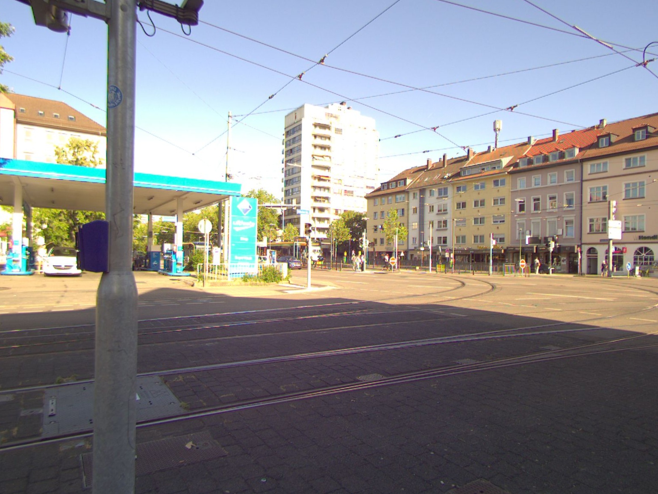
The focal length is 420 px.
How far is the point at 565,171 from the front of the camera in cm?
5904

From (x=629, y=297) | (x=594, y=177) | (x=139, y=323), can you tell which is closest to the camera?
(x=139, y=323)

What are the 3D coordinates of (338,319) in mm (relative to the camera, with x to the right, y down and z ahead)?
(173, 1433, 8635)

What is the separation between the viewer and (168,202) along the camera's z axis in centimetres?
2973

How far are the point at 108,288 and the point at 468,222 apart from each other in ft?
212

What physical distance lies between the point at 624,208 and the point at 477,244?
19.6 metres

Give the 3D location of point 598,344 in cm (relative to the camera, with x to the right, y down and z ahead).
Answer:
(419, 147, 684)

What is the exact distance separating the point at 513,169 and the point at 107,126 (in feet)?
231

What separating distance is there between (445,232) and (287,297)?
2572 inches

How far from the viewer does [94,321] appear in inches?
302

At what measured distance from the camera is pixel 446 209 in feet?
246

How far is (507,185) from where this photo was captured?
65763mm

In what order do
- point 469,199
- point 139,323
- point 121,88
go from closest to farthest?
point 121,88 < point 139,323 < point 469,199

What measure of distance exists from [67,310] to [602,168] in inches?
2433

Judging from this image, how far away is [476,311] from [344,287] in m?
8.24

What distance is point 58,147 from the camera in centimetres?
4866

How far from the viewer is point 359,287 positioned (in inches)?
709

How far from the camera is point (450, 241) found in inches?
2917

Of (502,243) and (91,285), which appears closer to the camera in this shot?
(91,285)

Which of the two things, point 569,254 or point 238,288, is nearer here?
point 238,288

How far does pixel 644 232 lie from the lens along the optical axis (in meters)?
51.4

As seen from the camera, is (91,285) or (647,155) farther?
(647,155)

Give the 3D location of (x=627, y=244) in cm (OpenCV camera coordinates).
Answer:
(3550, -32, 5273)
